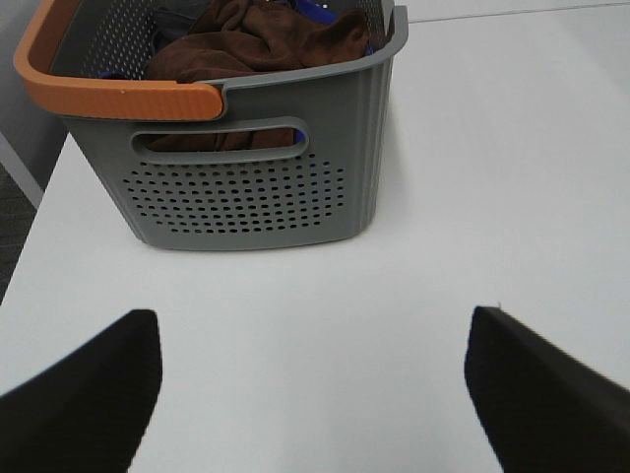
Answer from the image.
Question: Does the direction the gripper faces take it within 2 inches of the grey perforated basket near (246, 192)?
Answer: No

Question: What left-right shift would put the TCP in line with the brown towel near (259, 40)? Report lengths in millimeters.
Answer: Left by 48 millimeters

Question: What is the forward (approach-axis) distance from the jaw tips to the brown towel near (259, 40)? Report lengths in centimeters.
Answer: Roughly 42 centimeters

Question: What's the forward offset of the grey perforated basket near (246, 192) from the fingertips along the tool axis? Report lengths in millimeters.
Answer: Roughly 258 millimeters

